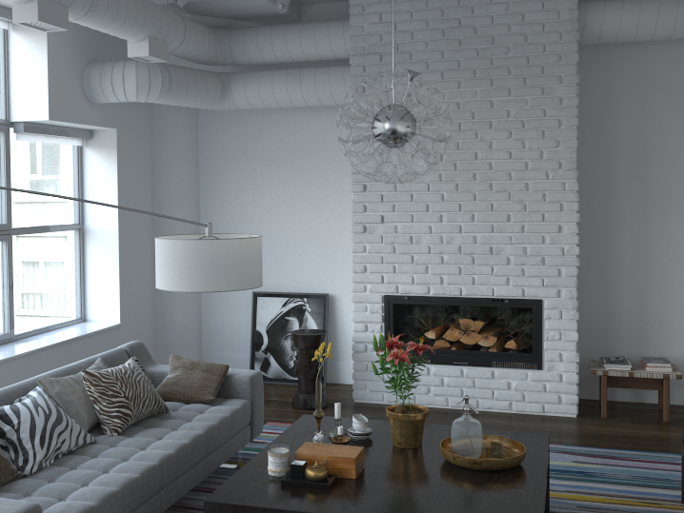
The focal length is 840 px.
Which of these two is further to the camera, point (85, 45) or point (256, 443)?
point (85, 45)

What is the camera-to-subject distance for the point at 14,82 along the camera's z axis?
19.0ft

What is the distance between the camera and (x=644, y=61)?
254 inches

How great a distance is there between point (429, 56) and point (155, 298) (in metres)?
3.12

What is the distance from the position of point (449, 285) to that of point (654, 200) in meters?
1.69

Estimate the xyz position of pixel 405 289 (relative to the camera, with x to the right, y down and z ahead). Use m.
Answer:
(0.48, 0.25, 6.45)

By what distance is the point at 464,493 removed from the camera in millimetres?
3526

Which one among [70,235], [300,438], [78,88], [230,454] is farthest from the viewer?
[70,235]

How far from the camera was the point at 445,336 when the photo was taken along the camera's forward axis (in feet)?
21.1

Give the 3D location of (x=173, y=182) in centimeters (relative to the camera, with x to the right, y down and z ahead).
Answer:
(-146, -65, 726)

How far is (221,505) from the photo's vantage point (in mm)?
3398

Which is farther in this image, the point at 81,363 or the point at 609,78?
the point at 609,78

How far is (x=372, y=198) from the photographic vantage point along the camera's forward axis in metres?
6.45

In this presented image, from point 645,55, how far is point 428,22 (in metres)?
1.67

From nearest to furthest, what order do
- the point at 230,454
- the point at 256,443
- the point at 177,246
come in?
the point at 177,246 → the point at 230,454 → the point at 256,443

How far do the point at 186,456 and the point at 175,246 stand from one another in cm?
143

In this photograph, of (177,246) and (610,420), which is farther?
(610,420)

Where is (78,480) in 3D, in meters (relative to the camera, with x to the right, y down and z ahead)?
(-1.14, 0.97, 3.64)

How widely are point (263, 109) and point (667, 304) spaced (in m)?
3.59

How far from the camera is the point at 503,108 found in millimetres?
6177

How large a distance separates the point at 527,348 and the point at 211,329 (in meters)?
2.81

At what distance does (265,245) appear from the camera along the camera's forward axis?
7340 mm

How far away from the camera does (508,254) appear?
246 inches
